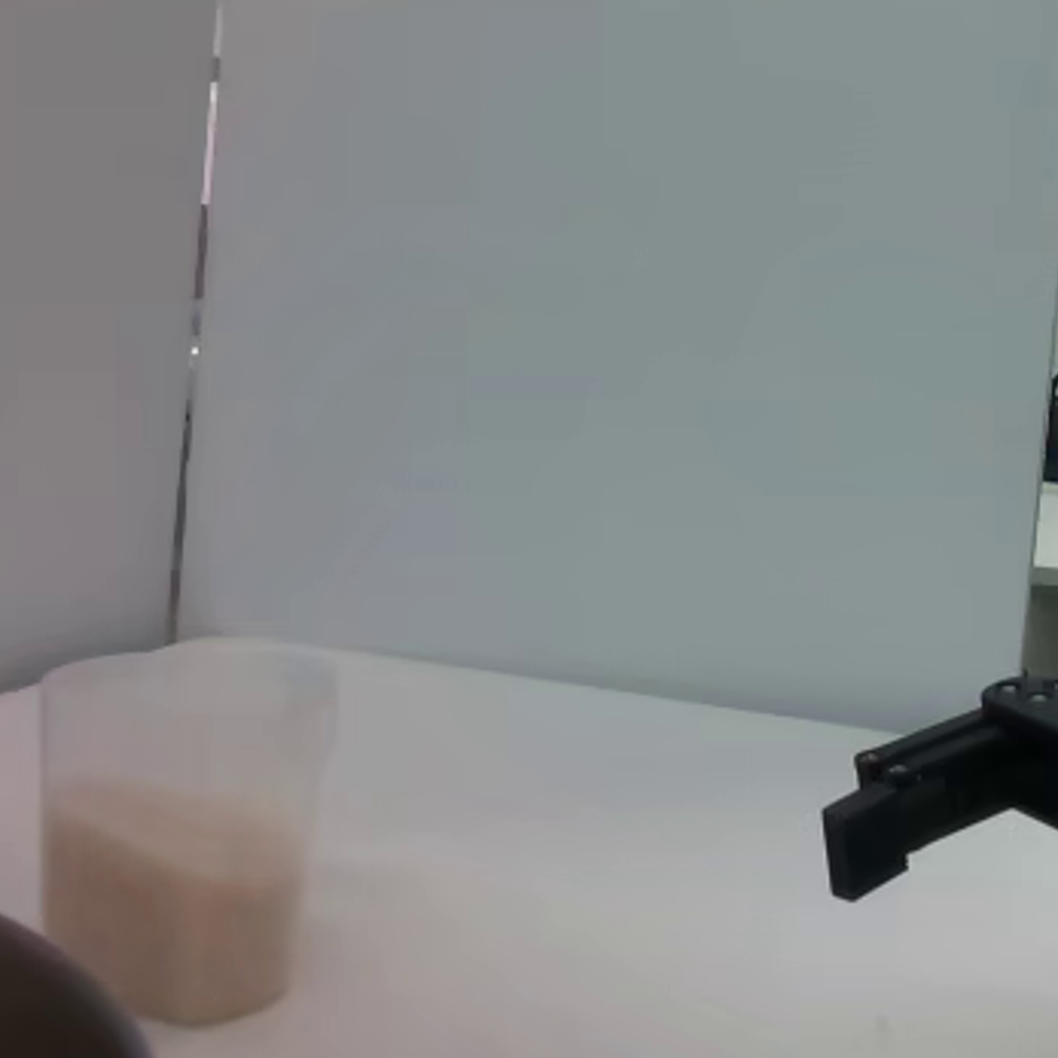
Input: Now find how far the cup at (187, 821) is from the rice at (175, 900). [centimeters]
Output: 1.9 centimeters or so.
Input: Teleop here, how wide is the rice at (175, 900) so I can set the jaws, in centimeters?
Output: Maybe 6.0 centimeters.
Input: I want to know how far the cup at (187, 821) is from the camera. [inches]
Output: 18.0 inches from the camera.
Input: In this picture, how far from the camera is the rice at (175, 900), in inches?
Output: It's roughly 18.0 inches from the lens.
